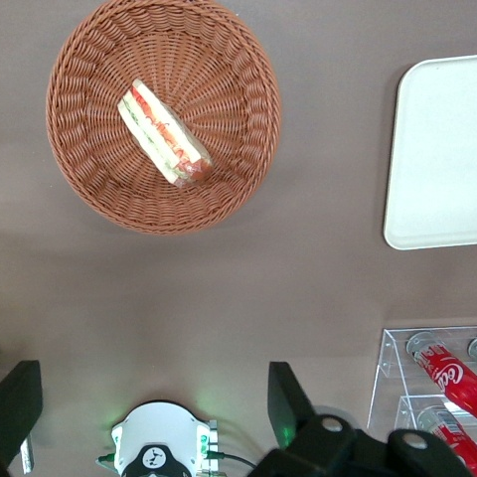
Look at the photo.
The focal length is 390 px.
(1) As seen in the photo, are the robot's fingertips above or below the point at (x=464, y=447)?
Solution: Above.
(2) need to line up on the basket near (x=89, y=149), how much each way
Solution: 11.9cm to the left, then 11.9cm up.
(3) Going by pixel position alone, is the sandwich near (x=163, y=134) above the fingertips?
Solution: Yes.
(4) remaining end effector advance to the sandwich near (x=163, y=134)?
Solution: 30.6cm.
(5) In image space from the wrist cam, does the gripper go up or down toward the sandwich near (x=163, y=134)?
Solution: Up.
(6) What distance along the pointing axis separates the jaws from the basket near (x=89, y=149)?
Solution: 39.4cm.
